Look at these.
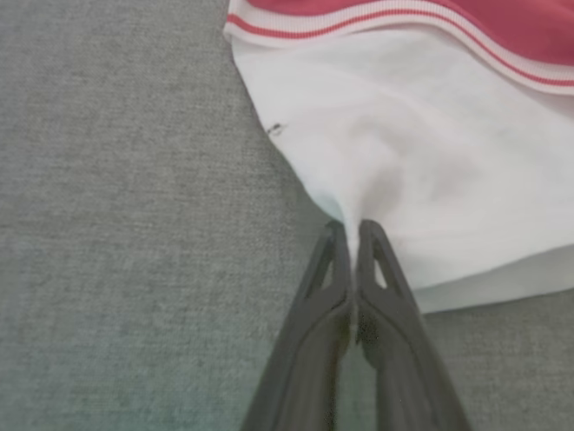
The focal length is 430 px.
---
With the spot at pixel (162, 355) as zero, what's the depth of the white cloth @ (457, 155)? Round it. Approximately 2 centimeters.
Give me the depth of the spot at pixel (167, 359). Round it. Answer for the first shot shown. Approximately 10 centimeters.
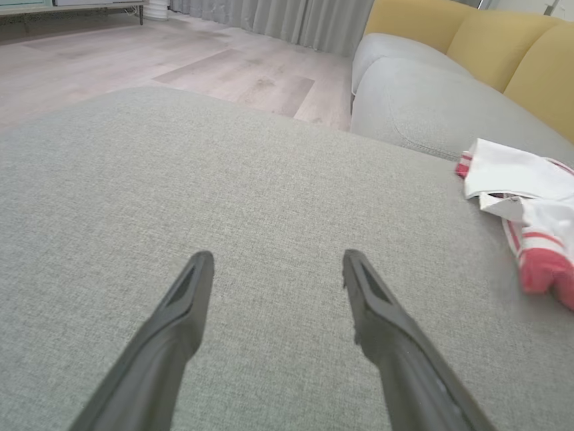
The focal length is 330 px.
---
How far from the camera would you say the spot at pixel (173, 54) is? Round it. Approximately 209 centimeters.
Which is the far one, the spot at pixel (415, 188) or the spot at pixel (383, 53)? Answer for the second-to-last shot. The spot at pixel (383, 53).
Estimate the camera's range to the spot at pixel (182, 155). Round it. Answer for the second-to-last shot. Approximately 13 centimeters.
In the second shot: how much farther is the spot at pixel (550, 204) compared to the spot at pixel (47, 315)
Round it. Approximately 11 centimeters.
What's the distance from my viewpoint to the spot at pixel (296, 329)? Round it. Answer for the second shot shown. Approximately 18 centimeters.
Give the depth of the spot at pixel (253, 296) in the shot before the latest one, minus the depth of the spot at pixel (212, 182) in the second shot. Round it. -16 centimeters.
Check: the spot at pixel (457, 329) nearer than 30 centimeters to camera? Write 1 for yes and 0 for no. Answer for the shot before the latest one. 1
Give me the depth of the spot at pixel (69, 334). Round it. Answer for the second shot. Approximately 16 centimeters.
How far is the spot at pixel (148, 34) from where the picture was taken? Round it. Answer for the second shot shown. Approximately 240 centimeters.
